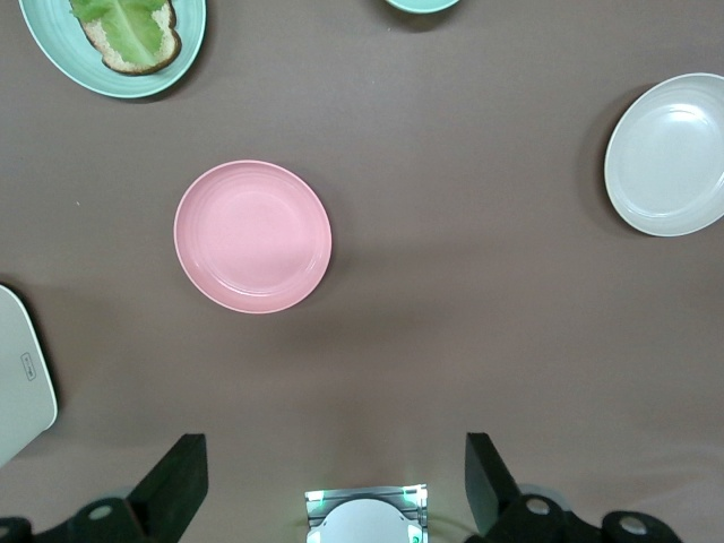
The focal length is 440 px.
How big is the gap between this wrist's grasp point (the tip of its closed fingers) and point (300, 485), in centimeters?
59.7

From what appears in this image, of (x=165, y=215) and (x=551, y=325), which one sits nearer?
(x=165, y=215)

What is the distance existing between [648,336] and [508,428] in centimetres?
24.4

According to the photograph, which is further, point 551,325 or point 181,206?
point 551,325

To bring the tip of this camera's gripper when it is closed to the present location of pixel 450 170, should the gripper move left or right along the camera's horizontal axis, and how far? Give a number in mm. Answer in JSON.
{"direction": "right", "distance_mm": 119}

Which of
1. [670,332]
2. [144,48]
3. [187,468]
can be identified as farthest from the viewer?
[670,332]

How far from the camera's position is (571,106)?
1.778 feet

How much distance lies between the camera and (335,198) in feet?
1.860

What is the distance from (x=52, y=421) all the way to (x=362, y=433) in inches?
17.69

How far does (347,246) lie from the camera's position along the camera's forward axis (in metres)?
0.585

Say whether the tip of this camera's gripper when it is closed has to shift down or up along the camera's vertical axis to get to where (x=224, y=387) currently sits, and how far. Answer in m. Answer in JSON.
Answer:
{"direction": "down", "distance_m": 0.100}

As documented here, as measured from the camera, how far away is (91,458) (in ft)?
2.185

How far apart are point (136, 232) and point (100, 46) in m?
0.217

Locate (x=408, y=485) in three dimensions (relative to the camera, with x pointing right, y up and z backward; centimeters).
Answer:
(6.9, -33.3, -69.4)

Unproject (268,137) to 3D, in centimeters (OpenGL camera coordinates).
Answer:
(-12.1, 17.3, -54.4)

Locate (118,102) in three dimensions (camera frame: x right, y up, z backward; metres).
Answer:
(-0.300, 0.211, -0.527)

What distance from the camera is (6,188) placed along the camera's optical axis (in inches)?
21.68

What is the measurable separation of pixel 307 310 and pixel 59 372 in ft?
1.217

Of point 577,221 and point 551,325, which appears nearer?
point 577,221

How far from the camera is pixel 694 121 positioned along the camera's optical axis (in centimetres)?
54.3

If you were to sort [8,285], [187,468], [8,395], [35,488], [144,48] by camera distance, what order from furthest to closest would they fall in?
[35,488]
[8,285]
[8,395]
[144,48]
[187,468]

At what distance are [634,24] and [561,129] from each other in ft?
0.458

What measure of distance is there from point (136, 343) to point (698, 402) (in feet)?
2.757

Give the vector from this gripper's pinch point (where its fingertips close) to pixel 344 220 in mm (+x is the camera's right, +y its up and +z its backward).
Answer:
(-17, 136, -411)

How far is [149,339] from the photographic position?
2.014 ft

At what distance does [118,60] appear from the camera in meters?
0.493

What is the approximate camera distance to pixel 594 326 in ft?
2.051
